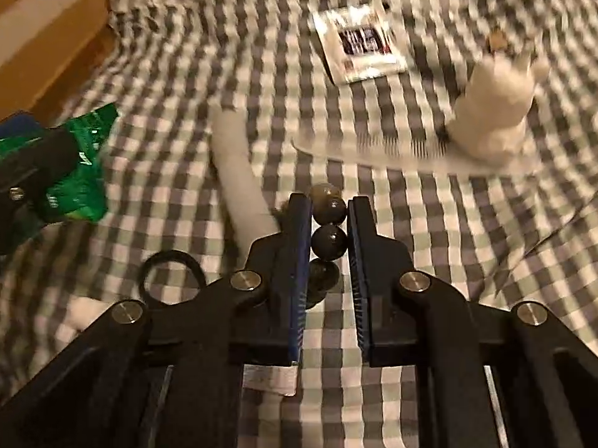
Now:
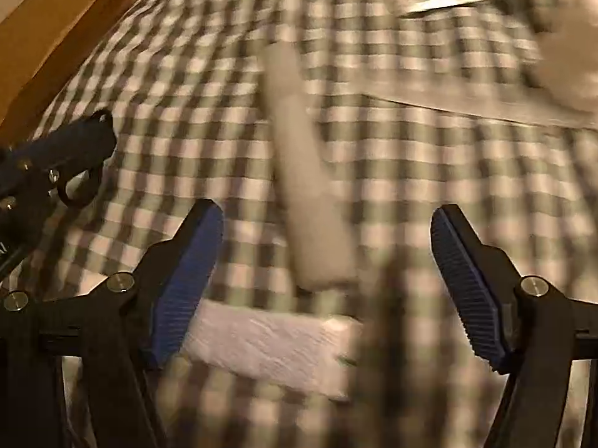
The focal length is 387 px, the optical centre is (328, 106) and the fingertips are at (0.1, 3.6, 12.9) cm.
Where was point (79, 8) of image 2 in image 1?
[58, 64]
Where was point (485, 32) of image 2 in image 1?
[409, 97]
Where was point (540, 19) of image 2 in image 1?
[459, 83]
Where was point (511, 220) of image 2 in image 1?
[424, 253]
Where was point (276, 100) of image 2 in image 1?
[226, 157]
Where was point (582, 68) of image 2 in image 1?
[489, 126]
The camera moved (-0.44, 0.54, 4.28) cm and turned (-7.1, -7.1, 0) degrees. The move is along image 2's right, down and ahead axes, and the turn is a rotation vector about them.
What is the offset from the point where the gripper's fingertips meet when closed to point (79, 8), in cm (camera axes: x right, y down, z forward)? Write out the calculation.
In image 1: (58, 64)
Lens distortion: too large to triangulate
Depth by eye ≈ 22.3 cm
Right of the camera ≈ -17.4 cm
Down from the camera ≈ -6.8 cm
Offset = (right, down, depth) − fingertips = (-17.4, -6.8, 22.3) − (0.1, 3.6, 12.9) = (-17.5, -10.4, 9.4) cm
Is that point where the fingertips would close? no
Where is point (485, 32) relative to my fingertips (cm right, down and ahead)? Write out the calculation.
In image 1: (409, 97)
Lens distortion: too large to triangulate
Depth by eye ≈ 21.6 cm
Right of the camera ≈ 9.5 cm
Down from the camera ≈ -4.5 cm
Offset = (right, down, depth) − fingertips = (9.5, -4.5, 21.6) − (0.1, 3.6, 12.9) = (9.4, -8.1, 8.7) cm
Is that point where the fingertips would close? no
